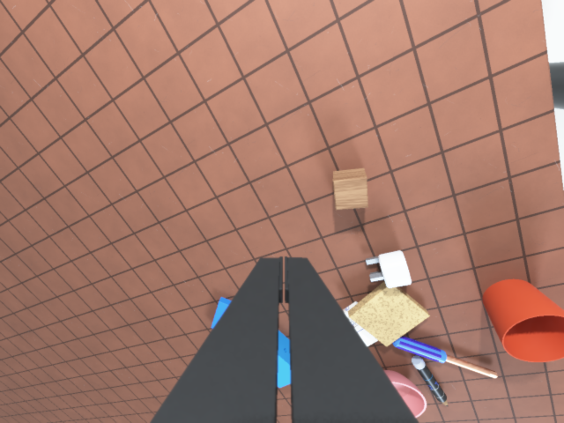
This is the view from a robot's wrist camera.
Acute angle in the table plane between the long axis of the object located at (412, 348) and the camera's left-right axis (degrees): 15 deg
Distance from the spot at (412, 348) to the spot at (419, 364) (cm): 3.5 cm
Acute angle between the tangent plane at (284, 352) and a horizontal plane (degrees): 90 deg
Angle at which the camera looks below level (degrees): 62 deg
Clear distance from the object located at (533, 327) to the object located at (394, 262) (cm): 9.1 cm
